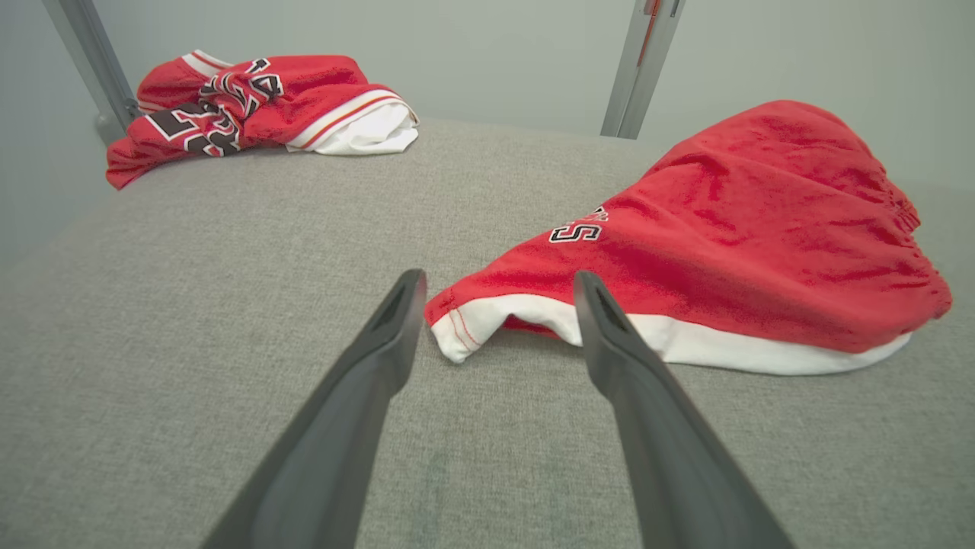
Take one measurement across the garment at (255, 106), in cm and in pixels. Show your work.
Physical span ≈ 22.5 cm
Edges: (133, 122), (390, 89)
Span in the image = √((390 − 133)² + (122 − 89)²) = 259 px
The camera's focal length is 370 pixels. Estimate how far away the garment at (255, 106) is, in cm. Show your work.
Distance from the camera = focal length × physical span / span in the image = 370 × 22.5 / 259 = 32.1 cm
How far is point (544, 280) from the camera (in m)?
0.195
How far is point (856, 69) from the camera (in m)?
0.610
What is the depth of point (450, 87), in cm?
68.8
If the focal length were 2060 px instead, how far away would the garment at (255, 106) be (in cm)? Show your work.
Distance from the camera = focal length × physical span / span in the image = 2060 × 22.5 / 259 = 179.0 cm
